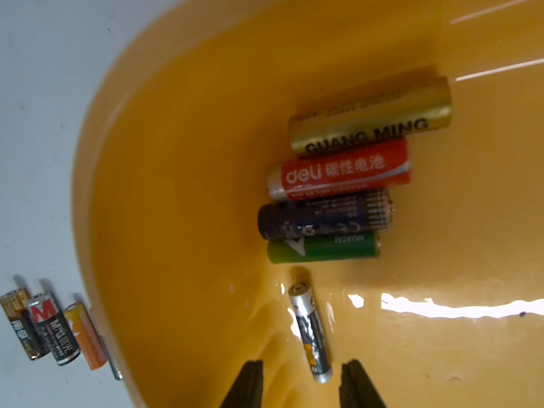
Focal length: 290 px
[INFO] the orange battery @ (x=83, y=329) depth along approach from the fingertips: 7 cm.
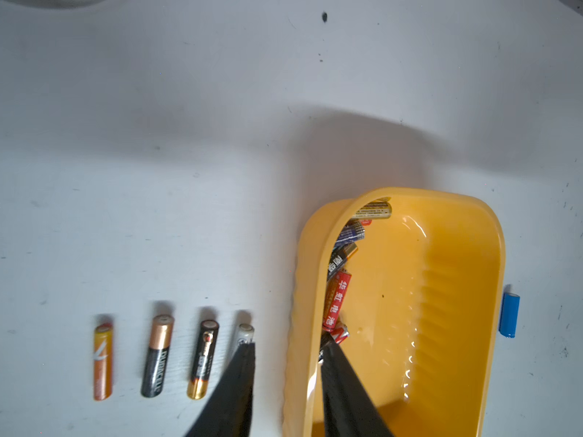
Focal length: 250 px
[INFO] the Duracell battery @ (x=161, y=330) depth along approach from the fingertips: 5 cm.
